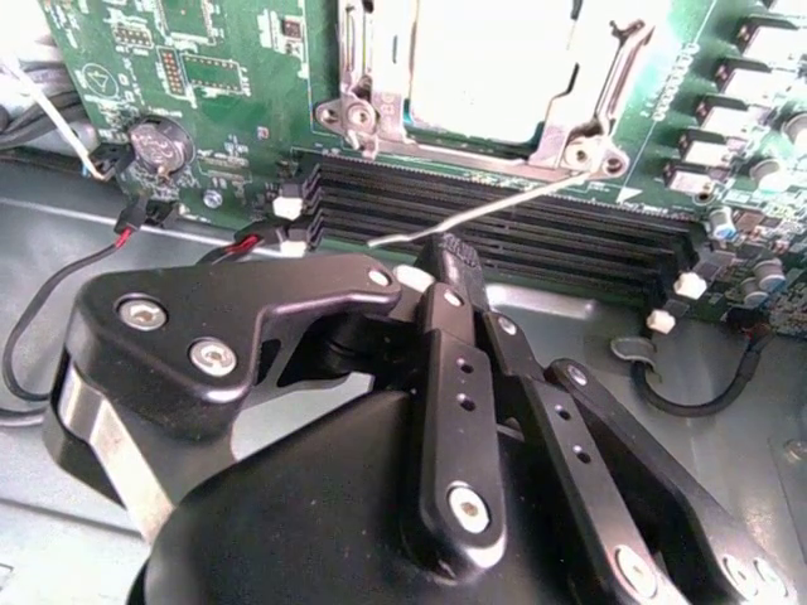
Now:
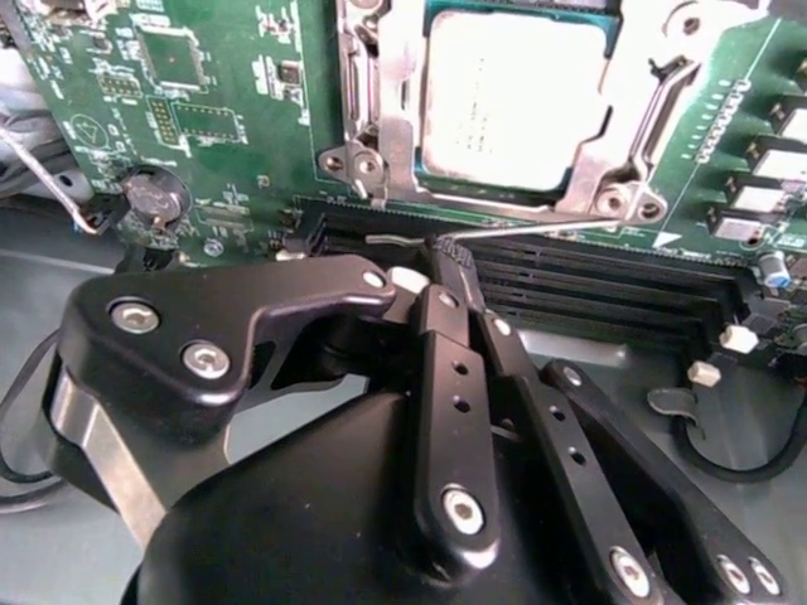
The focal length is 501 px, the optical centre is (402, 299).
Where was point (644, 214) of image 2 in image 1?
[609, 170]
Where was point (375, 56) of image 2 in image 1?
[370, 11]
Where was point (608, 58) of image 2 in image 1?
[574, 19]
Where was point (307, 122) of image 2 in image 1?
[306, 76]
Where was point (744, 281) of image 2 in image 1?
[696, 234]
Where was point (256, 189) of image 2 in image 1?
[256, 140]
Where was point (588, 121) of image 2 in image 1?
[557, 78]
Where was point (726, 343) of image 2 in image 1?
[679, 289]
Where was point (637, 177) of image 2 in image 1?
[601, 131]
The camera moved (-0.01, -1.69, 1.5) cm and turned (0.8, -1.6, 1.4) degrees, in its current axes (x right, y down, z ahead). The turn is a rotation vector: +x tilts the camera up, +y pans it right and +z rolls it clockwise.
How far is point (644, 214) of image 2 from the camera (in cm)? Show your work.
In image 1: (609, 170)
Lens distortion: small
With the camera's turn undone = (609, 170) rotated by (-0.8, 1.6, -1.4) degrees = (622, 171)
Disparity in y = 171 - 214 = -43 px
Pixels from centre = 171 - 299 = -128 px
Depth = (focal length * move down - pixels from centre * move ahead) / disparity = (501 * (-1.69) - (-128) * 1.5) / (-43) = (-846.69 - (-192)) / (-43) = -654.69 / (-43) = 15.2 cm
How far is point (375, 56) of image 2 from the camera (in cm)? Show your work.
In image 1: (370, 11)
Lens distortion: small
With the camera's turn undone = (370, 11) rotated by (-0.8, 1.6, -1.4) degrees = (377, 21)
Disparity in y = 21 - 56 = -35 px
Pixels from centre = 21 - 299 = -278 px
Depth = (focal length * move down - pixels from centre * move ahead) / disparity = (501 * (-1.69) - (-278) * 1.5) / (-35) = (-846.69 - (-417)) / (-35) = -429.69 / (-35) = 12.3 cm
